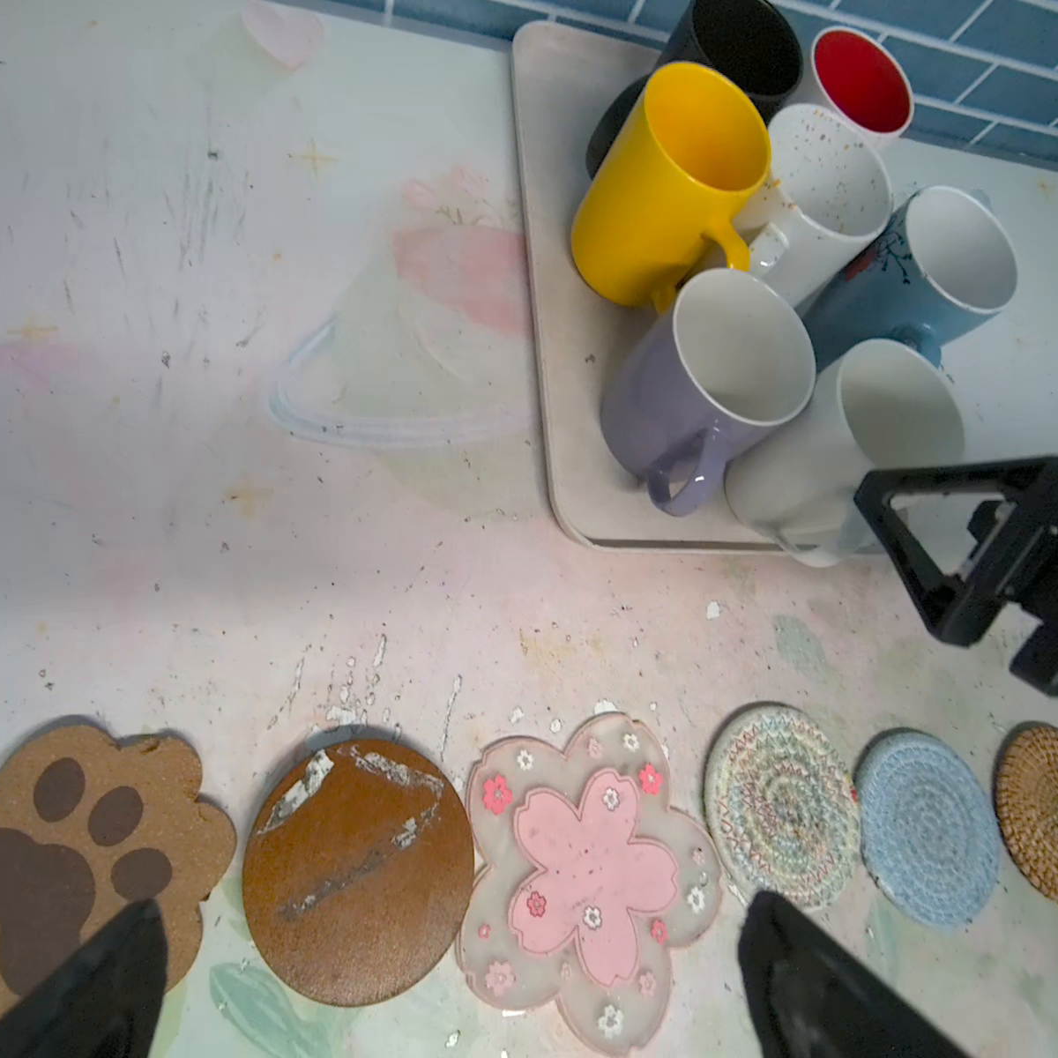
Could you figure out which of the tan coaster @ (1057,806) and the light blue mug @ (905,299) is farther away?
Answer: the tan coaster
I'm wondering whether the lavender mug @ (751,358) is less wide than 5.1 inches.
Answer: yes
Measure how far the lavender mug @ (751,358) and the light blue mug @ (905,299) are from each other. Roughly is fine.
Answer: 10 centimetres
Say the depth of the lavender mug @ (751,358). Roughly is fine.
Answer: 34 centimetres
